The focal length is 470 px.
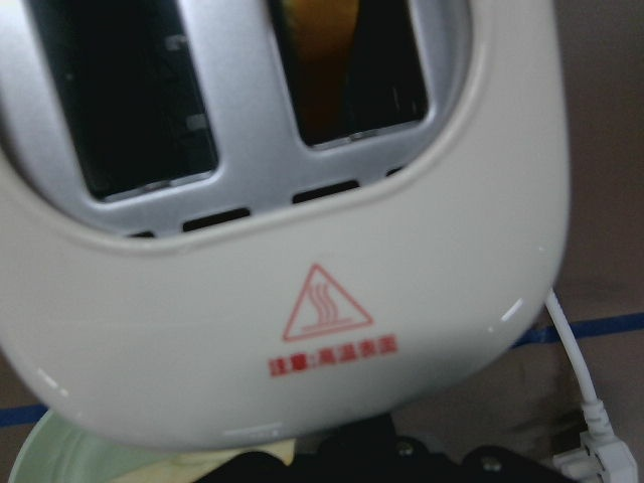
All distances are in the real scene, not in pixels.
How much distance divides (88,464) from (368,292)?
0.759 feet

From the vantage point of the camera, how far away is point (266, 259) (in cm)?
8.9

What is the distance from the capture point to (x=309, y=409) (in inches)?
3.72

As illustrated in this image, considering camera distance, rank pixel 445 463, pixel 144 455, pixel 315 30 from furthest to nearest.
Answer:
pixel 144 455
pixel 445 463
pixel 315 30

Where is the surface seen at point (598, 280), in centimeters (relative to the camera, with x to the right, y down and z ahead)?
(15.5, 2.2, 26.4)

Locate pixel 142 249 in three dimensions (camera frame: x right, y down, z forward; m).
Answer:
(-0.034, 0.001, 0.087)

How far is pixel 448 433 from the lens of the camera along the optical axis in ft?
0.883

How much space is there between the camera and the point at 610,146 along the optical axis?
25.5 centimetres

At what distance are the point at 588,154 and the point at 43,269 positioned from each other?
0.865 ft

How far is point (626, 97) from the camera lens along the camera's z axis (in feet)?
0.828

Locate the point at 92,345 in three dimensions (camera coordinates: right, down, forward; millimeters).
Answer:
(-44, 20, 89)

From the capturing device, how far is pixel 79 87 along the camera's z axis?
9.5cm

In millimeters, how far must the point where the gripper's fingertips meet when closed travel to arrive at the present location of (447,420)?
131

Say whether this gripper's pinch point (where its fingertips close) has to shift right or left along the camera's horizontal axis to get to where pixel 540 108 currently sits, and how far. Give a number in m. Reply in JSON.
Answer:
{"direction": "right", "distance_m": 0.030}

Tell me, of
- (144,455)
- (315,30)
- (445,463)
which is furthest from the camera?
(144,455)

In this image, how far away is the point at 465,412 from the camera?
0.880ft

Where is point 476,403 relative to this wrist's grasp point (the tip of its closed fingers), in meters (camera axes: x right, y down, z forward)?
(0.075, 0.035, 0.108)

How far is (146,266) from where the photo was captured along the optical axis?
0.087m

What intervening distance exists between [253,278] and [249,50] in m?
0.042

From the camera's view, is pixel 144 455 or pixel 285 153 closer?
pixel 285 153

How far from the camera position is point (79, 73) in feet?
0.315

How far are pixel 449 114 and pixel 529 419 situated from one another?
24.1cm

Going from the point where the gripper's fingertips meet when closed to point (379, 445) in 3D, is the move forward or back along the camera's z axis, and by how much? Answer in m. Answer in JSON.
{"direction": "back", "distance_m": 0.041}

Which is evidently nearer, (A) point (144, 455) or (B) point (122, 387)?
(B) point (122, 387)

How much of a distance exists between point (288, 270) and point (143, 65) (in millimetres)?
70
